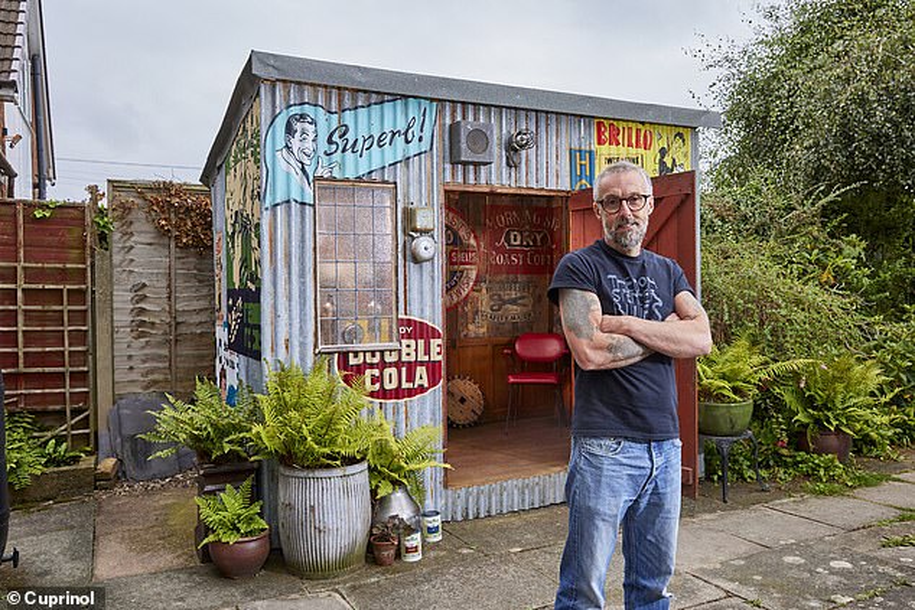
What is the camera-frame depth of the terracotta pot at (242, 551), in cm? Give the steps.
Edges: (211, 559), (270, 547)
Actual size across the view ≈ 35.5 cm
Apparent size = √((270 - 211)² + (559 - 547)²) = 60 px
Focal length ≈ 730 px
Depth = focal length × actual size / apparent size = 730 × 35.5 / 60 = 431.9 cm
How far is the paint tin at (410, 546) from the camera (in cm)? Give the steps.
Edges: (412, 532), (411, 562)
Actual size across the view ≈ 19.0 cm
Apparent size = √((412 - 411)² + (562 - 532)²) = 30 px
Depth = focal length × actual size / apparent size = 730 × 19.0 / 30 = 462.3 cm
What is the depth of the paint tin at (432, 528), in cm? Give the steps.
Edges: (430, 510), (433, 543)
Actual size across the view ≈ 22.4 cm
Apparent size = √((433 - 430)² + (543 - 510)²) = 33 px
Depth = focal length × actual size / apparent size = 730 × 22.4 / 33 = 495.5 cm
